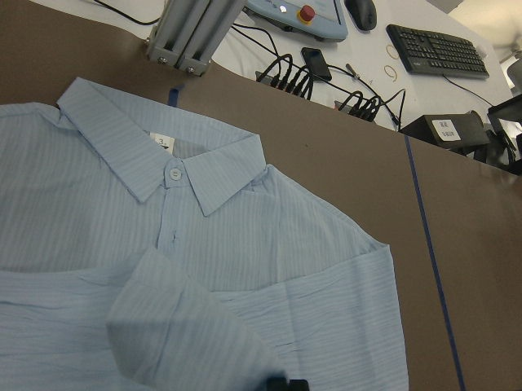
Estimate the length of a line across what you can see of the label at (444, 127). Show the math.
Real span ≈ 5.0 cm
Opposite edges: (440, 119), (451, 140)
Span in the image = √((451 − 440)² + (140 − 119)²) = 24 px
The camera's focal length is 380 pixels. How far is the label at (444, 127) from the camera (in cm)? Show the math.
Distance from the camera = focal length × real span / span in the image = 380 × 5.0 / 24 = 79.2 cm
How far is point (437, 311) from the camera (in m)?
0.51
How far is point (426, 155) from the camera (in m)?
0.65
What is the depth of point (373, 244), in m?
0.50
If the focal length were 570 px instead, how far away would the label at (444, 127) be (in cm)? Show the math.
Distance from the camera = focal length × real span / span in the image = 570 × 5.0 / 24 = 118.8 cm
